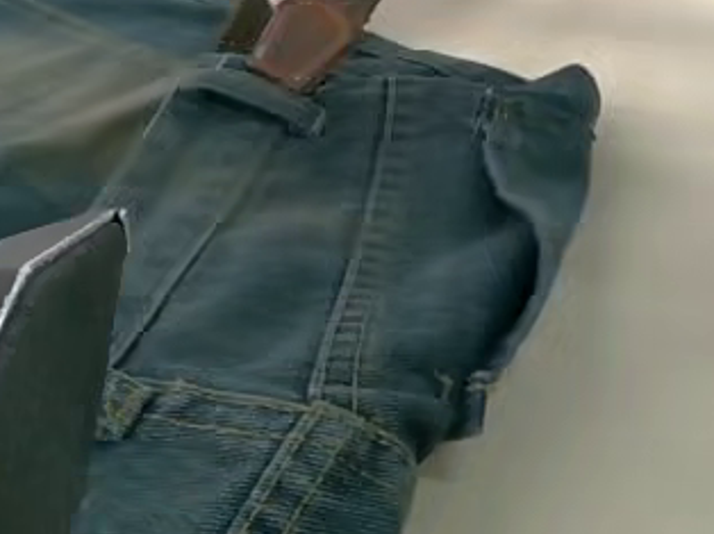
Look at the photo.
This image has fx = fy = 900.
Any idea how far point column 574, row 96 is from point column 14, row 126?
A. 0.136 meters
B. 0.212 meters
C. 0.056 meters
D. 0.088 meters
B.
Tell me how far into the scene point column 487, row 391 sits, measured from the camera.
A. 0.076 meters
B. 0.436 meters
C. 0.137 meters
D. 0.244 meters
D.
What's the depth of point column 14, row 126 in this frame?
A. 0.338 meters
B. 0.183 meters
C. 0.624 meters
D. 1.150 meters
A.
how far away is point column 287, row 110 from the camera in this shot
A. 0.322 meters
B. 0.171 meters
A.
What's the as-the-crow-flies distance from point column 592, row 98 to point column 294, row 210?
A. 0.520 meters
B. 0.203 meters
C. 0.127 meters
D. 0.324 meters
C.
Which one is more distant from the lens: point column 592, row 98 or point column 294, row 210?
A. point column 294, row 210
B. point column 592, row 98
B.
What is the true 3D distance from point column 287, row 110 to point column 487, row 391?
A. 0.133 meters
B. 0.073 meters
A.
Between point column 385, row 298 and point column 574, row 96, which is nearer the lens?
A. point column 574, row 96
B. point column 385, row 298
B.
